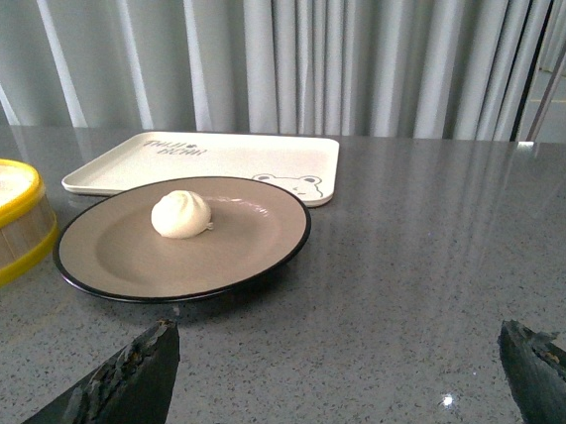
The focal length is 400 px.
<question>On which side, left or right, of the fingers is the plate near (110, 253)?</question>
<answer>Left.</answer>
<question>How far must I push the gripper forward so the fingertips line up with the plate near (110, 253)?</question>
<answer>Approximately 22.5 centimetres.</answer>
